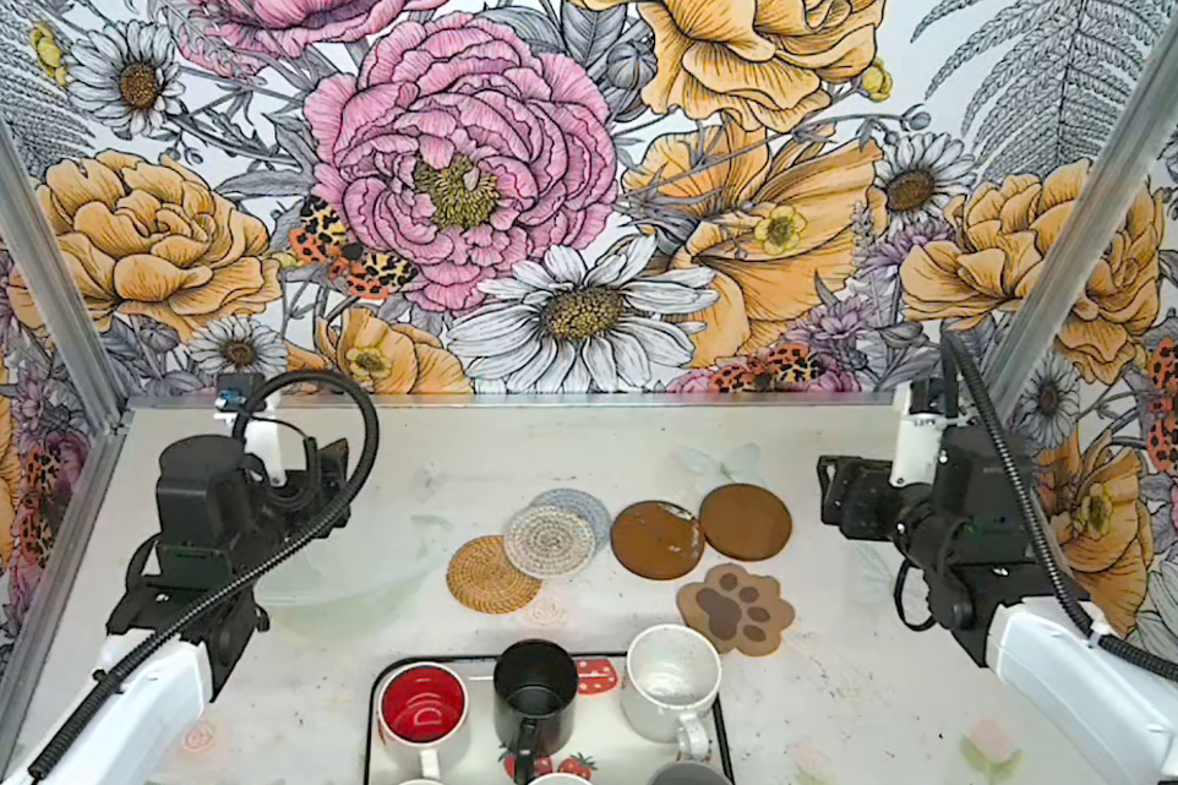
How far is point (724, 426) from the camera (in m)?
1.255
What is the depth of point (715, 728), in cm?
93.1
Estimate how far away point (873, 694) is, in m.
0.975
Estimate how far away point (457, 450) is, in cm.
124.7
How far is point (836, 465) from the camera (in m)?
0.815
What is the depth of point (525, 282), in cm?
114.6
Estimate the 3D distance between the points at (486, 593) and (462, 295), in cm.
37.7
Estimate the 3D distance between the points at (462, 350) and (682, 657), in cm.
52.1
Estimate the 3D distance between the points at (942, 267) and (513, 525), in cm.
61.3
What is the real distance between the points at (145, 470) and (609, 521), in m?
0.584
